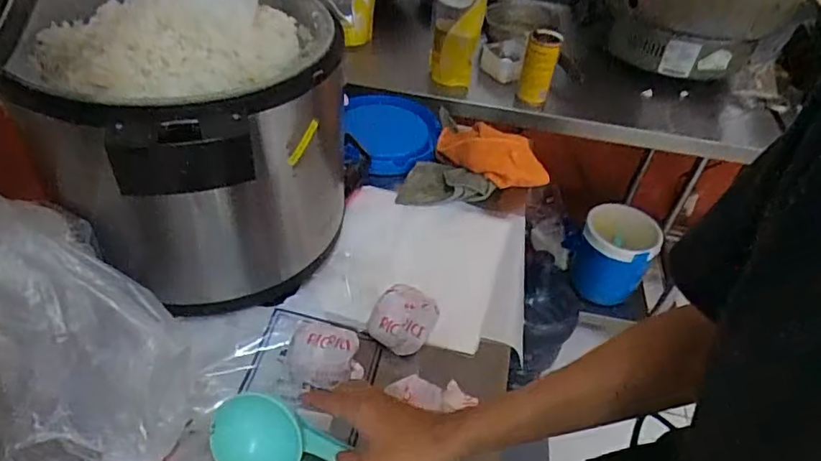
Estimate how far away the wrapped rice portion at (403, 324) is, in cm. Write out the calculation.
Endpoints: (421, 291), (385, 347)
Real size: about 8.5 cm
Size in pixels = sqrt((421 - 385)^2 + (347 - 291)^2) = 67 px
Focal length: about 550 px
Depth = focal length * real size / size in pixels = 550 * 8.5 / 67 = 69.8 cm
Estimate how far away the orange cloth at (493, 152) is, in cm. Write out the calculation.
Endpoints: (437, 140), (550, 179)
Real size: about 21.3 cm
Size in pixels = sqrt((550 - 437)^2 + (179 - 140)^2) = 120 px
Depth = focal length * real size / size in pixels = 550 * 21.3 / 120 = 97.6 cm
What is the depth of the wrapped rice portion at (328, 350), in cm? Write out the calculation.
Endpoints: (286, 365), (361, 366)
Real size: about 8.9 cm
Size in pixels = sqrt((361 - 286)^2 + (366 - 365)^2) = 75 px
Depth = focal length * real size / size in pixels = 550 * 8.9 / 75 = 65.3 cm
